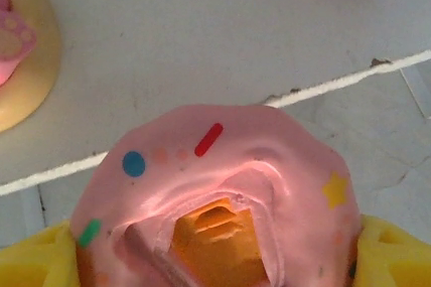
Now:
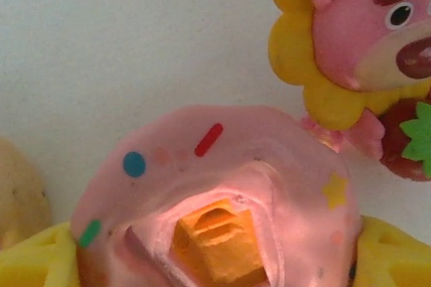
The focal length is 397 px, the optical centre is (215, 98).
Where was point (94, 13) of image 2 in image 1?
out of view
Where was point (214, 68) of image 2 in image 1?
out of view
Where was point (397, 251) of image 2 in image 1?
on the gripper
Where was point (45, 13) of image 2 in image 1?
out of view
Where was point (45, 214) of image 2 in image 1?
[54, 19]
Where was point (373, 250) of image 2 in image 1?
on the gripper
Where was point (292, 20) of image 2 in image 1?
out of view
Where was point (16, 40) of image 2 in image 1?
out of view
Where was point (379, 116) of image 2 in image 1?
out of view
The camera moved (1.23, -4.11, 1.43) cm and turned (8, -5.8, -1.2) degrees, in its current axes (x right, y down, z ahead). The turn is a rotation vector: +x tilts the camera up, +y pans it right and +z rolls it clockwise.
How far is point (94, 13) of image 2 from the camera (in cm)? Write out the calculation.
Match in image 1: out of view, so can't triangulate
Depth by eye: about 15.1 cm
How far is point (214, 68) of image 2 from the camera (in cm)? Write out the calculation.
Match in image 1: out of view, so can't triangulate
Depth by eye: about 13.5 cm
